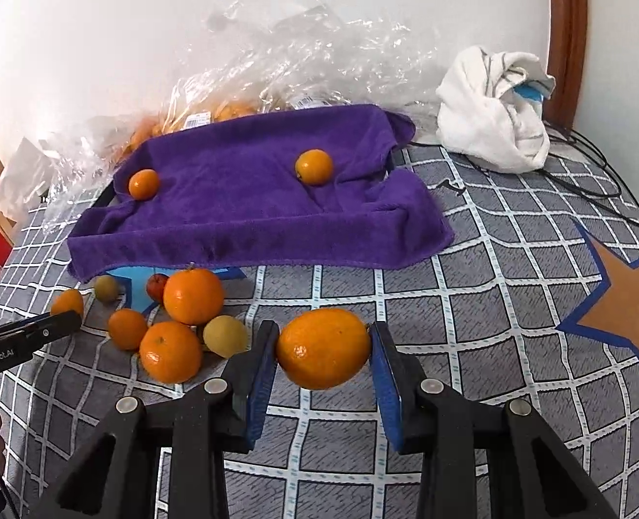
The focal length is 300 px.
the spot at (527,47) camera depth - 34 centimetres
true distance the spot at (273,450) to the spot at (163,386) - 9 centimetres
the spot at (527,47) distance from the spot at (410,237) - 51 centimetres
the spot at (410,237)-the spot at (220,441) closer to camera - the spot at (220,441)
more distant: the spot at (163,386) or the spot at (523,360) - the spot at (163,386)
measured depth of the spot at (273,450) - 13 centimetres
